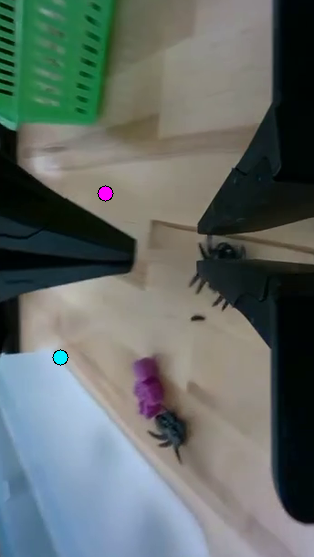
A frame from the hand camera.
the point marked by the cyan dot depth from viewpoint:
0.303 meters.
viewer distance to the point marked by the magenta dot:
0.205 meters.
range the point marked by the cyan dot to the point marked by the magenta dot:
0.182 meters.
